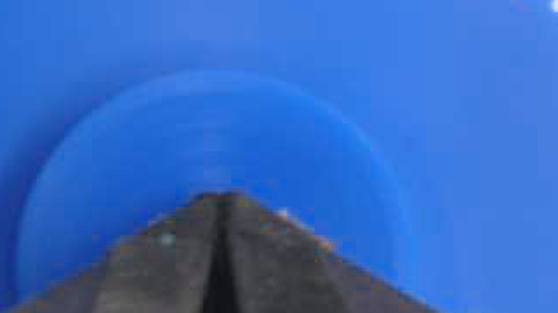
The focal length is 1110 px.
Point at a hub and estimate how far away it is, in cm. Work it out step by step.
Pixel: (214, 166)
Edges: (32, 188), (393, 172)
Size in pixels = √((393 - 32)² + (188 - 172)²) = 361 px
Actual size ≈ 5.0 cm
Distance from the camera = focal length · actual size / size in pixels = 1110 · 5.0 / 361 = 15.4 cm
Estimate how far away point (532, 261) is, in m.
0.153
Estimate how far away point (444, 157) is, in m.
0.154
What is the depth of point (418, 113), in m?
0.154
